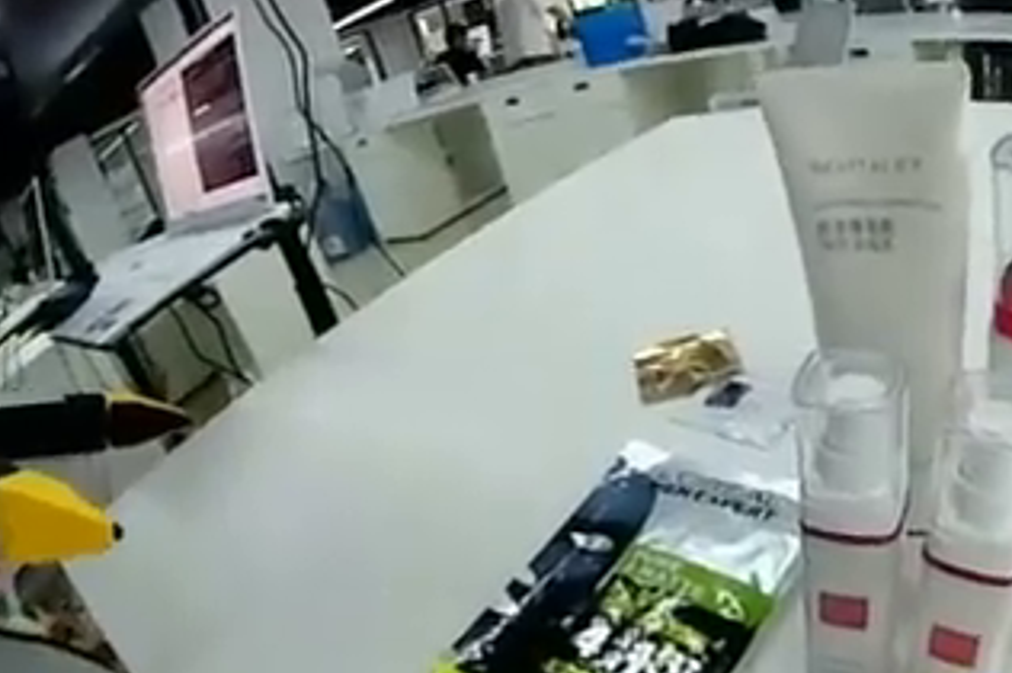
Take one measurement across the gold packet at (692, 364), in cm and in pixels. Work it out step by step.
Physical span ~ 6.7 cm
Endpoints: (634, 376), (738, 356)
Span in the image = sqrt((738 - 634)**2 + (376 - 356)**2) = 106 px
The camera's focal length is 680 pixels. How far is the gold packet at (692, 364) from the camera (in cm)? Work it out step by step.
Depth = focal length * physical span / span in the image = 680 * 6.7 / 106 = 43.0 cm
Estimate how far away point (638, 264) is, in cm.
58.5
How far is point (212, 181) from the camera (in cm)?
72.4
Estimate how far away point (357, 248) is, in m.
3.83
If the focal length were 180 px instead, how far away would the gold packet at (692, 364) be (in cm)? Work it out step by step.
Depth = focal length * physical span / span in the image = 180 * 6.7 / 106 = 11.4 cm
